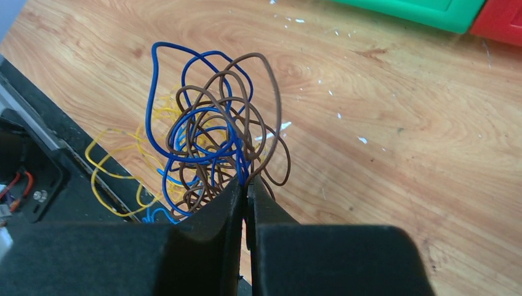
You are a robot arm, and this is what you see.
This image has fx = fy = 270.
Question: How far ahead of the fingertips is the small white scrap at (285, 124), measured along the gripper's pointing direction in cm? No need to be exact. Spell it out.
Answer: Eight centimetres

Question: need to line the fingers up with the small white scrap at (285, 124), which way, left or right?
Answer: Right

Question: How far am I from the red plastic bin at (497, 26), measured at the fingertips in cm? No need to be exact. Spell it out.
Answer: Seventeen centimetres

